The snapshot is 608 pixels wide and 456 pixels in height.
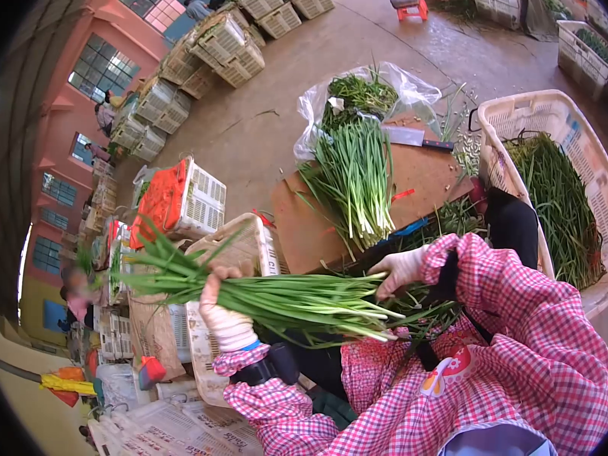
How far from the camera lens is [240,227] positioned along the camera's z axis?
2.723 ft

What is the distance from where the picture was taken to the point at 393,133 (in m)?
0.681

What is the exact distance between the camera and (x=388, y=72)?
835mm

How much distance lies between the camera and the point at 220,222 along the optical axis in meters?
1.389

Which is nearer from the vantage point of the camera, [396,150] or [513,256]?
[513,256]

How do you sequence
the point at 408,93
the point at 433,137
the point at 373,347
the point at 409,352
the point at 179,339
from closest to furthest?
the point at 409,352 → the point at 373,347 → the point at 433,137 → the point at 408,93 → the point at 179,339

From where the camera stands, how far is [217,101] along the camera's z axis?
234.2 cm

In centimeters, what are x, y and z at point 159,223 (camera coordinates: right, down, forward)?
(-82.9, -2.2, 116.2)

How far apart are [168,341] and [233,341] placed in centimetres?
92.7

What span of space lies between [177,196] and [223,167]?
0.737m

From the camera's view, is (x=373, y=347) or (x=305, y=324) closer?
(x=305, y=324)

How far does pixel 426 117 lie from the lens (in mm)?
841

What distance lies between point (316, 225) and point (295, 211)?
0.340ft

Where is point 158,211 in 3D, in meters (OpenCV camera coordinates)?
(-0.857, -0.092, 1.181)

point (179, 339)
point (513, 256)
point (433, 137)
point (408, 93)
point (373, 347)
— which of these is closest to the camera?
point (513, 256)

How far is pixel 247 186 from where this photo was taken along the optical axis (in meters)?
1.476

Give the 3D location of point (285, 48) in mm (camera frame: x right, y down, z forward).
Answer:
(-227, -1958, 2002)

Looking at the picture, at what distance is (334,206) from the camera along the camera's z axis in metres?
0.689

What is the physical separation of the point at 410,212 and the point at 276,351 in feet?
1.582

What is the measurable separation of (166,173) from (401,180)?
1383 millimetres

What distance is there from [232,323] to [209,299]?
5.0 centimetres

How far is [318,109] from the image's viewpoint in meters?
0.986

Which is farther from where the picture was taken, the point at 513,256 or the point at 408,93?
the point at 408,93
